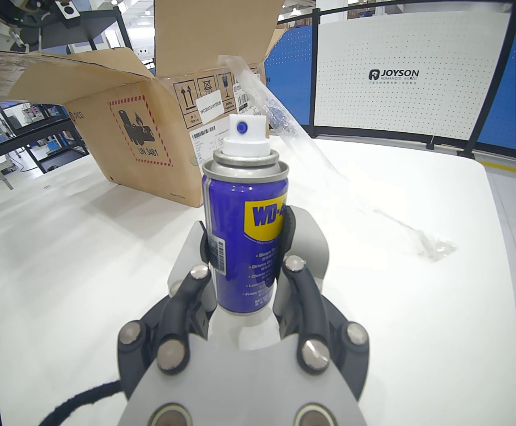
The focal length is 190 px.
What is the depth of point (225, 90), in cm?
27.0
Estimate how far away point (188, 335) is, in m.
0.066
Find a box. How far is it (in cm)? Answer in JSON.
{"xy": [138, 122], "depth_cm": 24.7}
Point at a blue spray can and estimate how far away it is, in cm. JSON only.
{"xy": [244, 181], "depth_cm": 8.3}
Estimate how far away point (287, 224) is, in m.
0.101
